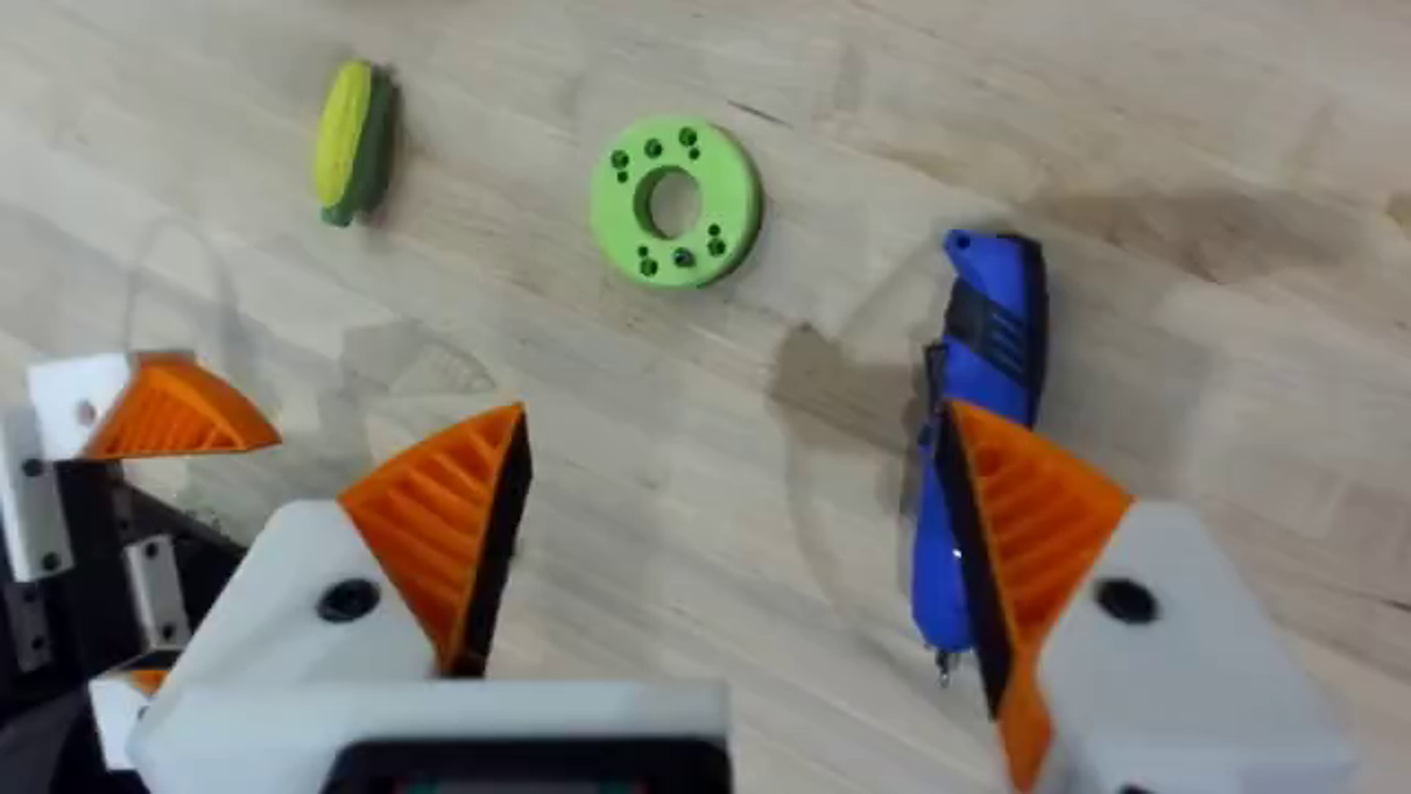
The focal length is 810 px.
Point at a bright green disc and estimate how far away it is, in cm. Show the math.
Pixel: (669, 144)
Endpoints: (591, 202), (761, 202)
Apparent span = 761 - 591 = 170 px
Actual span ~ 9.0 cm
Depth = focal length * actual span / apparent span = 810 * 9.0 / 170 = 42.9 cm
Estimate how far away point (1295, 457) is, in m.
0.375
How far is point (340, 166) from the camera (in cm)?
44.9
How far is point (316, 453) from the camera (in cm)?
51.8
